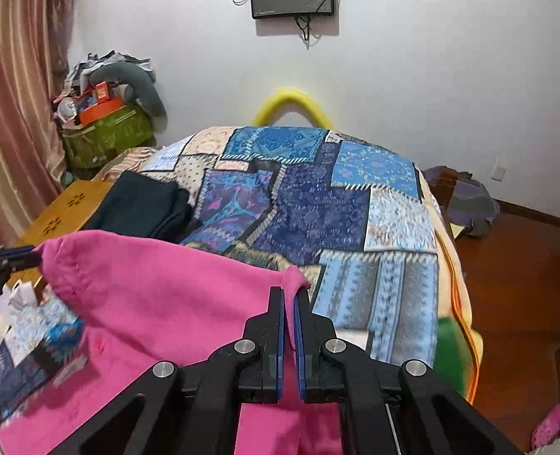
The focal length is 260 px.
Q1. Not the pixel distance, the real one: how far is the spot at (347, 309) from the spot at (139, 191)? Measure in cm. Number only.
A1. 44

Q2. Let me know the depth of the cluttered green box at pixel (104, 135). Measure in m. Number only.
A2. 1.20

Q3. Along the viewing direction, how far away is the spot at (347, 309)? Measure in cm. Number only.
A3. 34

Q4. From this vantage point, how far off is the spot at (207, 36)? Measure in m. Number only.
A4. 1.10

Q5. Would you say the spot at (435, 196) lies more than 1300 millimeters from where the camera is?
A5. No.

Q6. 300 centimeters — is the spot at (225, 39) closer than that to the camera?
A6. Yes.

